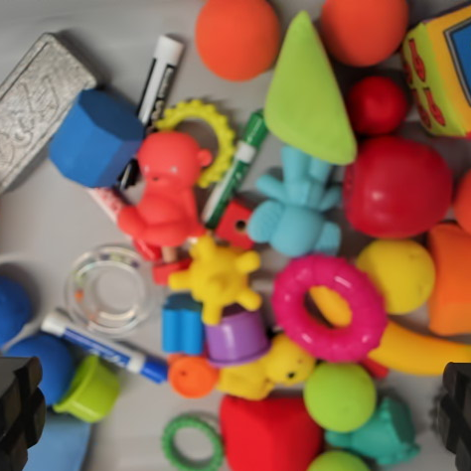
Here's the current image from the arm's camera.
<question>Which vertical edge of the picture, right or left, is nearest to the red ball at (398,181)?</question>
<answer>Right</answer>
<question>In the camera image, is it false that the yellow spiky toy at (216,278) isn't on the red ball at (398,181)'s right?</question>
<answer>No</answer>
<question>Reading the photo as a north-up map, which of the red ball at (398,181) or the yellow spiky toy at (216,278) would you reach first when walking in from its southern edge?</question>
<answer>The yellow spiky toy</answer>
